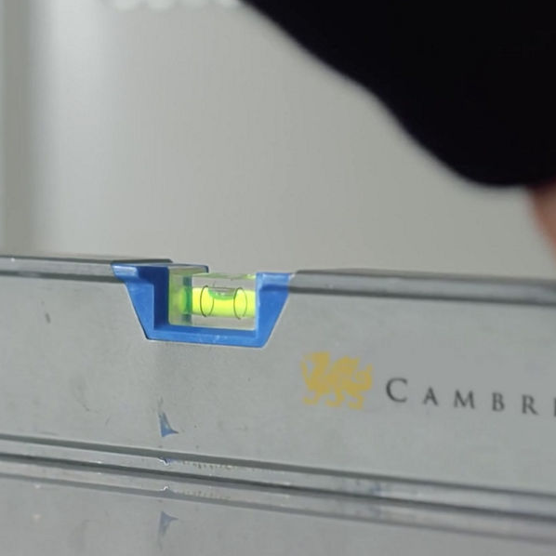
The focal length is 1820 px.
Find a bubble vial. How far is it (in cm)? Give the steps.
Position in the image: (211, 300)
Endpoints: (167, 296), (256, 304)
Apparent span = √((256 - 167)² + (304 - 296)²) = 89 px
Actual span ≈ 2.8 cm
Distance = focal length · actual span / apparent span = 1820 · 2.8 / 89 = 57.3 cm
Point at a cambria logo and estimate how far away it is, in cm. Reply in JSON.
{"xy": [401, 391], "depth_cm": 54.5}
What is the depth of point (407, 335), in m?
0.543
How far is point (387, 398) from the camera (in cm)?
54.7
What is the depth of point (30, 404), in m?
0.598
